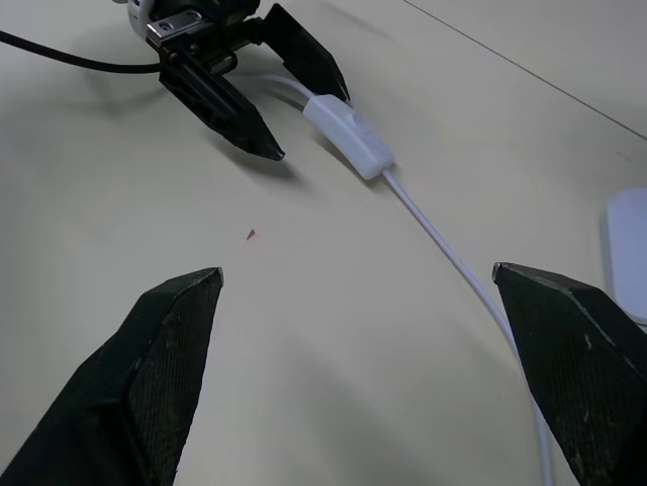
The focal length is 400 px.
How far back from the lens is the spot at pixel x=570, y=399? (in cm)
~7.2 centimetres.
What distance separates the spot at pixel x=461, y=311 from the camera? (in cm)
~19.6 centimetres.
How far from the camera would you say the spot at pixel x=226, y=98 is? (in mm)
~207 millimetres.
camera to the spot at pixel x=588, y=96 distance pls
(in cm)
~27.0 centimetres.
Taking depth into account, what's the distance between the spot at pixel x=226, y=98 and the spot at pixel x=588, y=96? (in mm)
~242 millimetres.
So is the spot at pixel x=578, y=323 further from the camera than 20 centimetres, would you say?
No.
